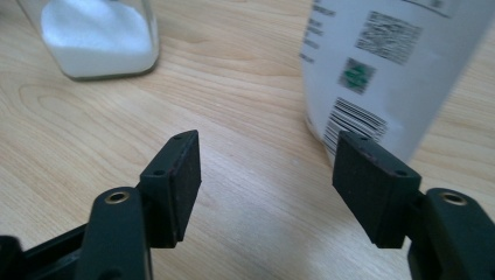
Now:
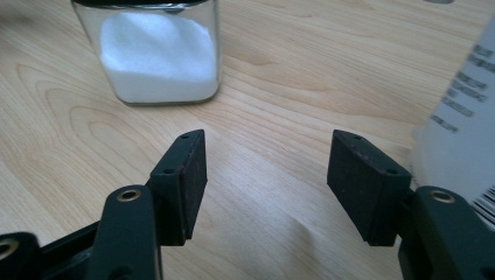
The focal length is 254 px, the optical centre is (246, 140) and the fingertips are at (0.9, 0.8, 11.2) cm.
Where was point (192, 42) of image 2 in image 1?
[126, 21]
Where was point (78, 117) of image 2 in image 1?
[28, 93]
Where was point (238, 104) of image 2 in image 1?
[174, 74]
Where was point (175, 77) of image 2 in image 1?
[113, 50]
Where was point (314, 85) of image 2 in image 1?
[242, 56]
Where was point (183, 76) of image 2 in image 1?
[120, 49]
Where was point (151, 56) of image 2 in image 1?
[89, 33]
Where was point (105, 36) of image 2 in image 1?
[45, 18]
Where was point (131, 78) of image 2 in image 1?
[72, 54]
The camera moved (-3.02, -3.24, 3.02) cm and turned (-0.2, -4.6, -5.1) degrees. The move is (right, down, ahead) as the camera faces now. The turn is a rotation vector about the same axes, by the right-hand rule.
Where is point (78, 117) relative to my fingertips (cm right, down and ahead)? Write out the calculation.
Match in image 1: (28, 93)
Lens distortion: small
Without the rotation = (28, 93) rotated by (0.2, 4.6, 5.1) degrees = (66, 78)
Parallax in y = 78 - 117 = -39 px
Pixels from centre = 78 - 140 = -62 px
Depth = (focal length * move down - pixels from centre * move ahead) / parallax = (254 * (-3.24) - (-62) * 3.02) / (-39) = (-822.96 - (-187.24)) / (-39) = -635.72 / (-39) = 16.3 cm
Right of the camera = (x - centre x) * depth / focal length = (78 - 246) * 16.3 / 254 = -10.8 cm
Down from the camera = (y - centre y) * depth / focal length = (117 - 140) * 16.3 / 254 = -1.5 cm
From the fingertips = (right, down, depth) - fingertips = (-10.8, -1.5, 16.3) - (0.9, 0.8, 11.2) = (-11.7, -2.3, 5.1) cm
Between the fingers? no
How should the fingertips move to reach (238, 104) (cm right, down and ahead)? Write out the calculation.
Match in image 1: (174, 74)
Lens distortion: small
Without the rotation = (174, 74) rotated by (0.2, 4.6, 5.1) degrees = (202, 69)
Parallax in x = 202 - 238 = -36 px
Pixels from centre = 202 - 246 = -44 px
Depth = (focal length * move right - pixels from centre * move ahead) / parallax = (254 * (-3.02) - (-44) * 3.02) / (-36) = (-767.08 - (-132.88)) / (-36) = -634.2 / (-36) = 17.6 cm
Right of the camera = (x - centre x) * depth / focal length = (238 - 246) * 17.6 / 254 = -0.6 cm
Down from the camera = (y - centre y) * depth / focal length = (104 - 140) * 17.6 / 254 = -2.5 cm
From the fingertips = (right, down, depth) - fingertips = (-0.6, -2.5, 17.6) - (0.9, 0.8, 11.2) = (-1.5, -3.3, 6.4) cm
Between the fingers? no
